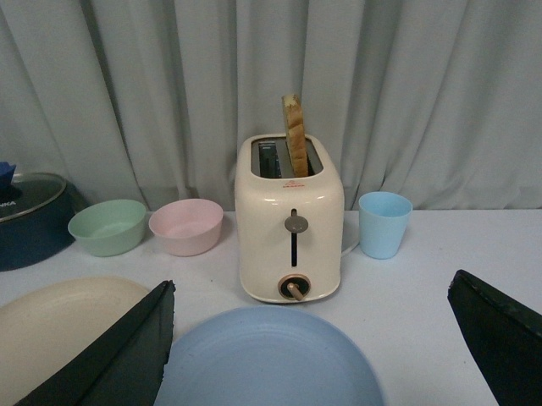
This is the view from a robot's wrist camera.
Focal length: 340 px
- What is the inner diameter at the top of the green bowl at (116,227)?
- 4.1 in
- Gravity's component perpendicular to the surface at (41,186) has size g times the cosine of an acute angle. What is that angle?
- 1°
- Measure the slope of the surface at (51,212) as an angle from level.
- 86°
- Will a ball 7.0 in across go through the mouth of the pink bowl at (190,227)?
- no
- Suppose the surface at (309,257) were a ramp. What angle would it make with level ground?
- 89°
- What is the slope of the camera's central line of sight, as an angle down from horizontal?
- 30°
